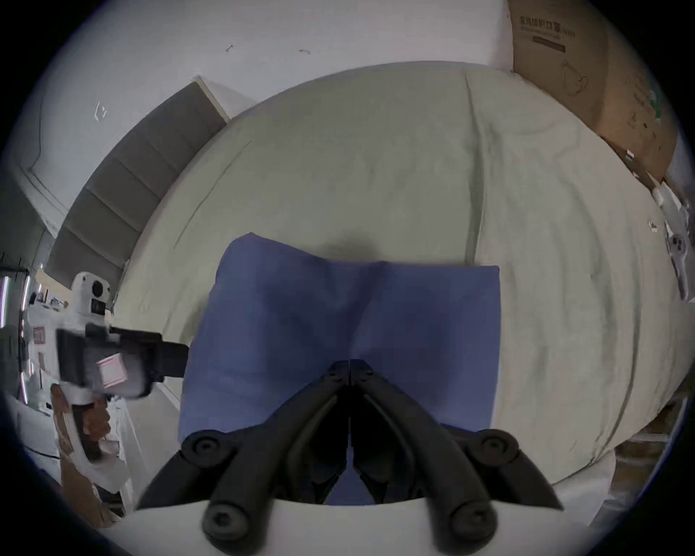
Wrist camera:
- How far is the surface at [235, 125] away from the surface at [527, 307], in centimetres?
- 103.9 cm
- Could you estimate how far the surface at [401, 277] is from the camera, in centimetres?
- 15.1 cm
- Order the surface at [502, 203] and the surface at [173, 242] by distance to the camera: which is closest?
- the surface at [502, 203]
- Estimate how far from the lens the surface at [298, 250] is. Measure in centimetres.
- 18.6 cm
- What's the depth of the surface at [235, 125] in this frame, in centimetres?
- 62.7 cm
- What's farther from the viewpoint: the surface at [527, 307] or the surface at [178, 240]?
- the surface at [178, 240]
